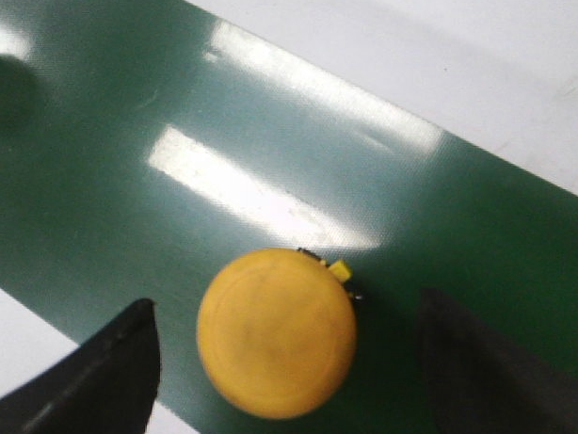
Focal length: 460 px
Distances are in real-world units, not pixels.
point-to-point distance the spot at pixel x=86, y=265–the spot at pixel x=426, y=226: 140 mm.
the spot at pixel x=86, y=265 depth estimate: 196 mm.
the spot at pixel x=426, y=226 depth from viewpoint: 179 mm.
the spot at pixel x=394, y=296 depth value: 178 mm.
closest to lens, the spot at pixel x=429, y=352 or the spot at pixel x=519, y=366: The spot at pixel x=519, y=366.
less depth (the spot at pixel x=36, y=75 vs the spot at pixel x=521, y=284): The spot at pixel x=521, y=284.
